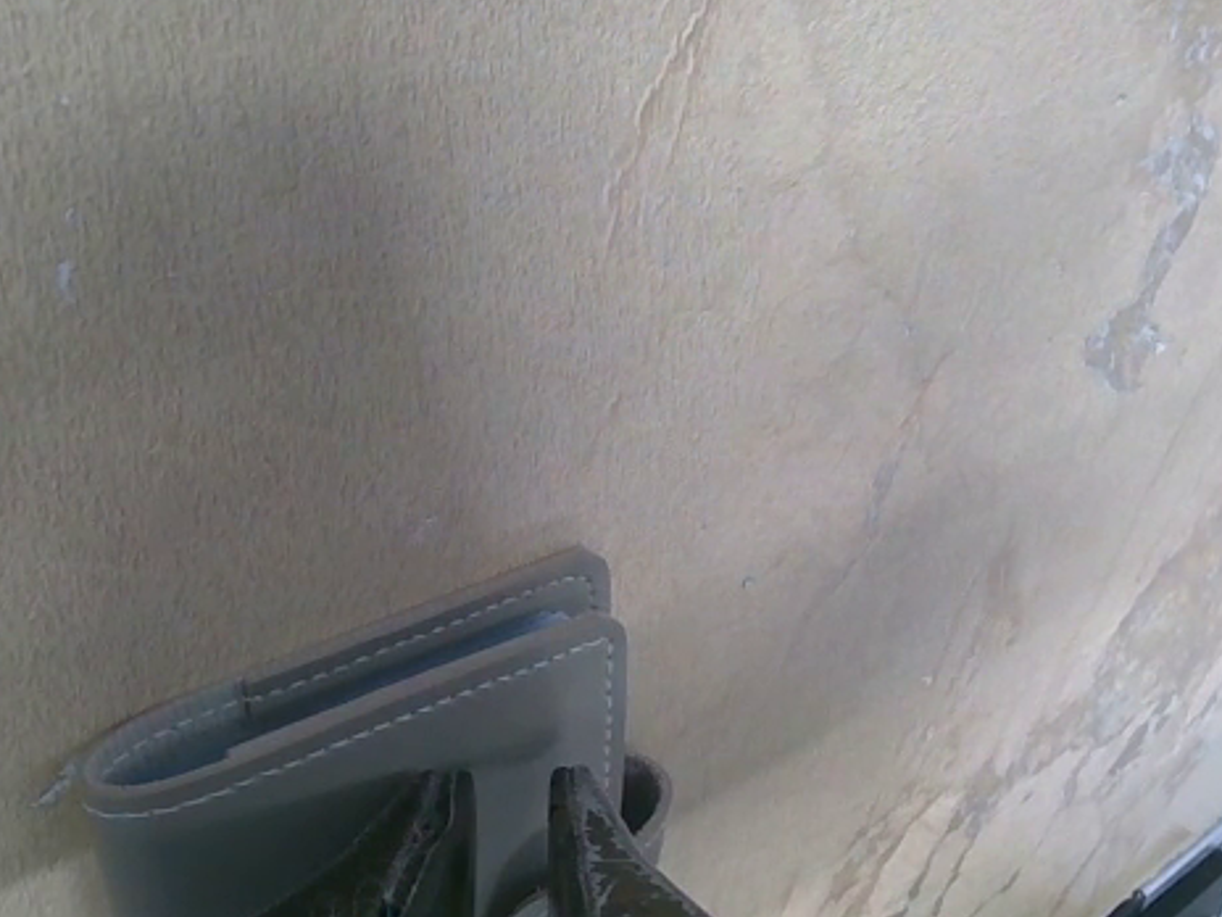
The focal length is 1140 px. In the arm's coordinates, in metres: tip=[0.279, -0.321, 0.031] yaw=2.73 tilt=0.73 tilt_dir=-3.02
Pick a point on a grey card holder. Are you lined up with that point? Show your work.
Grey card holder: pixel (478, 683)
Going straight down, the gripper lands at: (416, 714)
Offset right in the image ~ 0.001 m
Offset up in the image ~ 0.013 m
Image right, in the arm's axes = (cos(yaw), sin(yaw)) = (cos(2.73), sin(2.73)) = (-0.916, 0.400)
Image up, in the arm's axes = (-sin(yaw), cos(yaw)) = (-0.400, -0.916)
Move = offset right * image right + offset up * image up = 0.001 * (-0.916, 0.400) + 0.013 * (-0.400, -0.916) = (-0.006, -0.012) m
Goal = tip + move = (0.279, -0.321) + (-0.006, -0.012) = (0.273, -0.333) m
Distance to move = sqrt((-0.006)**2 + (-0.012)**2) = 0.013 m
Lined up (within 0.02 m)? 0.013 < 0.02, so yes
